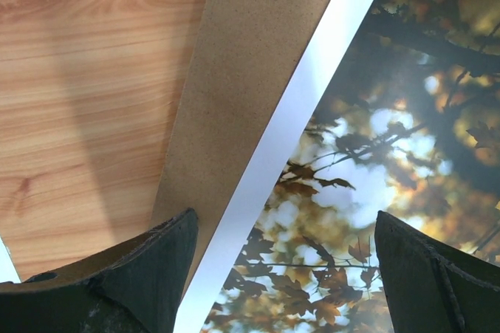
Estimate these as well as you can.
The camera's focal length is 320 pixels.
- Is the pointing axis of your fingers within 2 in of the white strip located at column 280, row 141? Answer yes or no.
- Yes.
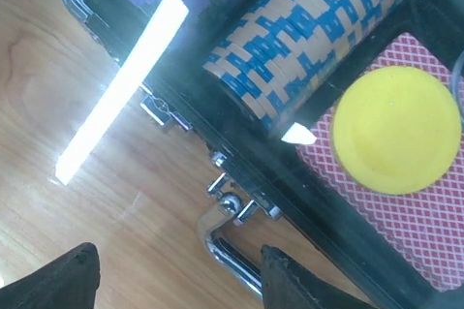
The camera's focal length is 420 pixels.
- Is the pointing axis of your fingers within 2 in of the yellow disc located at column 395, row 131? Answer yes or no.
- No.
